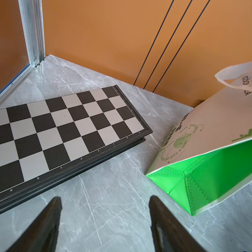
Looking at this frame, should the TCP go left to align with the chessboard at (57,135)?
Yes
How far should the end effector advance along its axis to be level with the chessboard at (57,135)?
16 centimeters
